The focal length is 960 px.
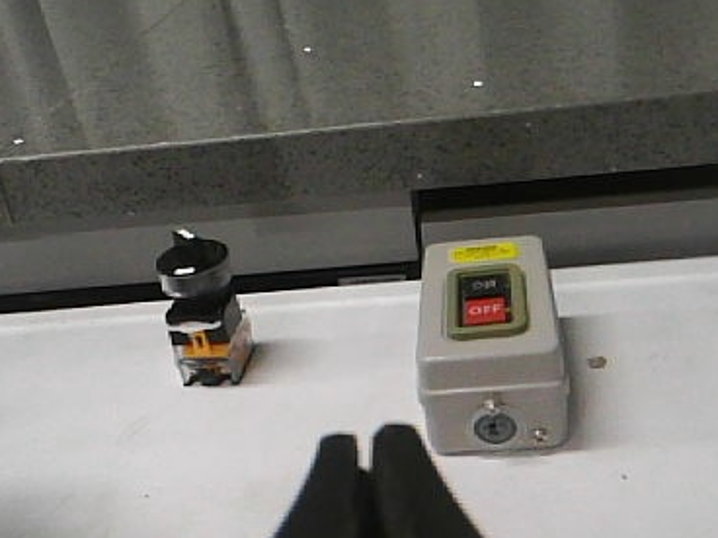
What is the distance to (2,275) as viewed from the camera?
56.6cm

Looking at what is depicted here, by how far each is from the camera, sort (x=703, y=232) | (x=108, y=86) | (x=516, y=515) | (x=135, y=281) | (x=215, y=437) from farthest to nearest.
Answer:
(x=108, y=86)
(x=135, y=281)
(x=703, y=232)
(x=215, y=437)
(x=516, y=515)

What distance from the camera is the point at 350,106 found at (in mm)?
517

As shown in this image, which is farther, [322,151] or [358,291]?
[358,291]

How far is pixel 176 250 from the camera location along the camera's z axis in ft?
1.469

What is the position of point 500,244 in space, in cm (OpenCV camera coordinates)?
(6.6, -1.1, 44.5)

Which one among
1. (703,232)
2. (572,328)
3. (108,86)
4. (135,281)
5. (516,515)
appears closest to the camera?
(516,515)

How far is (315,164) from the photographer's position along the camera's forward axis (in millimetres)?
496

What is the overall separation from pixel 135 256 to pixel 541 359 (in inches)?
10.62

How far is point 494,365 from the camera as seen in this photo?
37.2 cm

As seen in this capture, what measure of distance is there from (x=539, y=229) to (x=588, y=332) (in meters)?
0.077

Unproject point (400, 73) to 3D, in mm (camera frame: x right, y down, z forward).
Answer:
(25, -115, 561)

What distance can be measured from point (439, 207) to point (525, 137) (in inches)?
2.73

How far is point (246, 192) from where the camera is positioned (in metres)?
0.508

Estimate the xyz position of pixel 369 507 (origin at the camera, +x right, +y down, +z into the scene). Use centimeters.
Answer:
(0.1, 2.3, 9.2)

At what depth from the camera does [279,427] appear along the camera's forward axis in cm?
43.3

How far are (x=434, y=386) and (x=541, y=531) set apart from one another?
6.6 cm

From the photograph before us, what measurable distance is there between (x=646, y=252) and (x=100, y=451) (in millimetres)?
297

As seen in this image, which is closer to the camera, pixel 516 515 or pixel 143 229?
pixel 516 515

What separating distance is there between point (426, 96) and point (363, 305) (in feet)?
0.385

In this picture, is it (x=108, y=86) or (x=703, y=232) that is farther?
(x=108, y=86)

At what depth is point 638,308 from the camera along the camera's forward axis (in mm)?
475

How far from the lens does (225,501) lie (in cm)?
39.5
